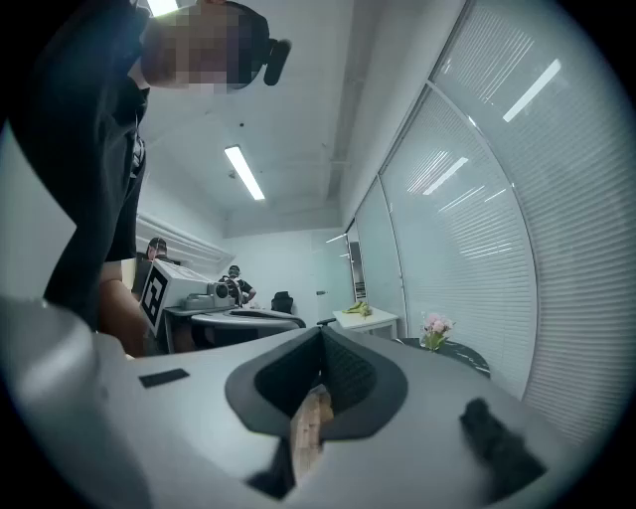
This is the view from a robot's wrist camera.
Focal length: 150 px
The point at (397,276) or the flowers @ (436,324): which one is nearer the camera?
The flowers @ (436,324)
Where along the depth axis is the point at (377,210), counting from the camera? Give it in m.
1.83 m
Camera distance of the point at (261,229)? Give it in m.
3.71 m
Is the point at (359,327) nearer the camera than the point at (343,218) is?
Yes
